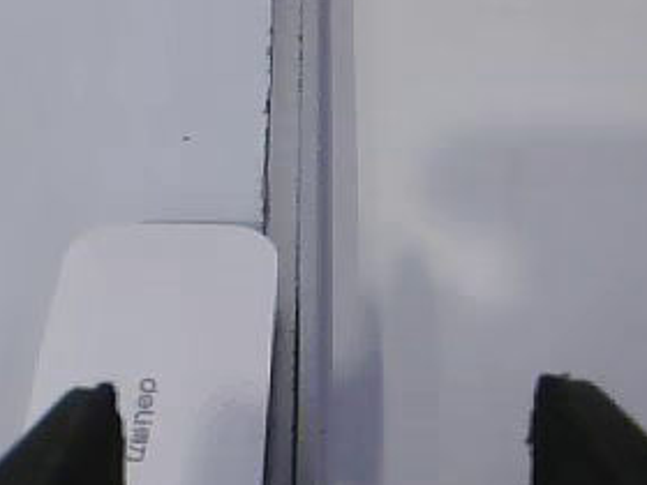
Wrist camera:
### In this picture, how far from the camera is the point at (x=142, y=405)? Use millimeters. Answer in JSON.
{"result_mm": 287}

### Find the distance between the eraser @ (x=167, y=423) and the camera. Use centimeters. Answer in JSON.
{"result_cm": 28.4}

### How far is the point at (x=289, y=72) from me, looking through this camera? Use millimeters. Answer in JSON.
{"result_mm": 396}

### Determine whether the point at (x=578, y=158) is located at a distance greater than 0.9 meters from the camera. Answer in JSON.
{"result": false}

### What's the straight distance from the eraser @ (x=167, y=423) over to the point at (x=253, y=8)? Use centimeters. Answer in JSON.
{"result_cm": 18.3}

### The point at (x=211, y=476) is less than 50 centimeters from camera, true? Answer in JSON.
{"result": true}

